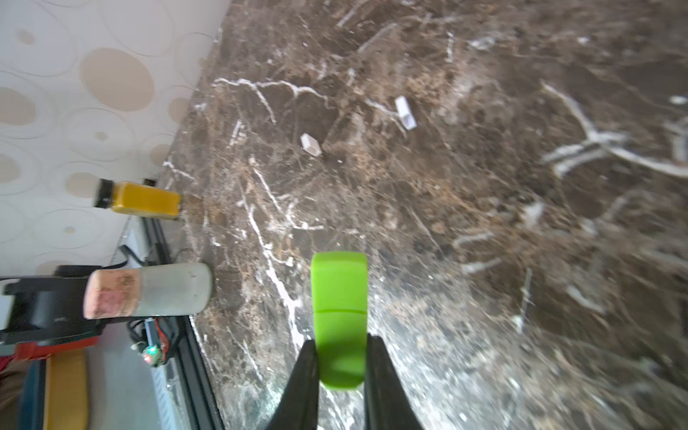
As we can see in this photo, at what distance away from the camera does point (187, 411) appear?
31.1 cm

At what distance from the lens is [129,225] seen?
1.906ft

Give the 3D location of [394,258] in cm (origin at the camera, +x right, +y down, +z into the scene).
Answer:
(4.0, 3.3, 18.7)

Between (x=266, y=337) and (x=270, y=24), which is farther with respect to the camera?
(x=270, y=24)

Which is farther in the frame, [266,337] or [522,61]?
[266,337]

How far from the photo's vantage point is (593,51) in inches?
5.45

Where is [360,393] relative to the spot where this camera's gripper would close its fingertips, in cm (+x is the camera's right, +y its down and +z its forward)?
(1.3, 7.8, 8.9)

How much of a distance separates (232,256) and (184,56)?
0.450m

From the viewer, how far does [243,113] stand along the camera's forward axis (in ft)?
1.169

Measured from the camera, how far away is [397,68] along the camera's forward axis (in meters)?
0.214

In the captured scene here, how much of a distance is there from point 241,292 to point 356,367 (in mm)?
242

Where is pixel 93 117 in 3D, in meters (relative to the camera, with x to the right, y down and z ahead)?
(-0.485, -0.174, 0.467)

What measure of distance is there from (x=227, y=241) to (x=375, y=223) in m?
0.225

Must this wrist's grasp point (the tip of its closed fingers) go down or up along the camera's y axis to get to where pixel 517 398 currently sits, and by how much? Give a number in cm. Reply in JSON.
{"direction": "down", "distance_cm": 4.5}

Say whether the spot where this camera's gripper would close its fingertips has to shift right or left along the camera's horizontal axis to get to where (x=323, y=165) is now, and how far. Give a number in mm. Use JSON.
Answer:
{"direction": "left", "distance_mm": 21}

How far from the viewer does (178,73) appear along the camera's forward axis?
513 mm

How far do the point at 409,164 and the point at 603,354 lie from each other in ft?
0.480

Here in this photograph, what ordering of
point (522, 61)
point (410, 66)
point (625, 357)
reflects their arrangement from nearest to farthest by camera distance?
1. point (625, 357)
2. point (522, 61)
3. point (410, 66)

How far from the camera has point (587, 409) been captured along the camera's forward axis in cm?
11.8

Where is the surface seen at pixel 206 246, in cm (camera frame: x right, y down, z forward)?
(-20.3, 4.6, 35.8)

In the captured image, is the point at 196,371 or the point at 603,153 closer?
the point at 603,153

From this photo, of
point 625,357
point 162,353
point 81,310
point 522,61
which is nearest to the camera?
point 625,357

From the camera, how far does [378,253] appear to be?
0.195 m

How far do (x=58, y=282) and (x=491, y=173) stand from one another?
1.471ft

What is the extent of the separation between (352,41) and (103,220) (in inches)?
26.61

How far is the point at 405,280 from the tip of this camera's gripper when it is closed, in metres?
0.096

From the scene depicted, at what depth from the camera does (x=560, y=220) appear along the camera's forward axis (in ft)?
0.441
